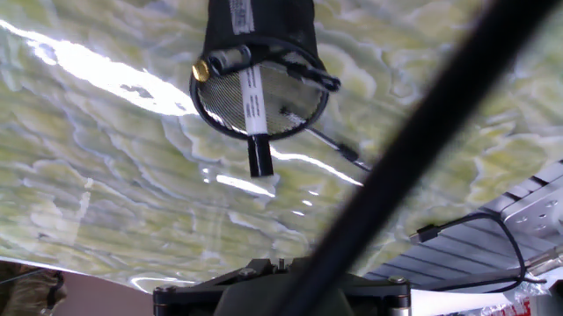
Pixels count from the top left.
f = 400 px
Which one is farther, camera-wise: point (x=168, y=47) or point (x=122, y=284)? point (x=122, y=284)
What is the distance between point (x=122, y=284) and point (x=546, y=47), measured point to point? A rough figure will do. about 658 mm
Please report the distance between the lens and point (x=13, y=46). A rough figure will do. about 344 mm
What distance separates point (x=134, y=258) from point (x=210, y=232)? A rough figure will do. about 138 mm
